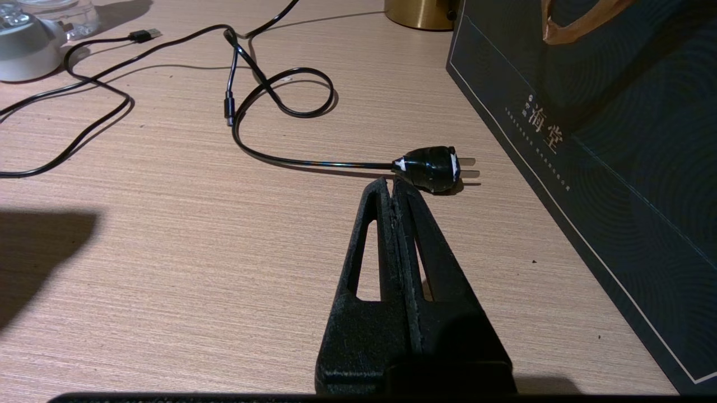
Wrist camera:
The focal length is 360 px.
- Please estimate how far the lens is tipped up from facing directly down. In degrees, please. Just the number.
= 42
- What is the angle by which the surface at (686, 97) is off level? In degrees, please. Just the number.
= 89
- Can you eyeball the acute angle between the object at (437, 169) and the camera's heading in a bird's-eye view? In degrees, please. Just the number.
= 89
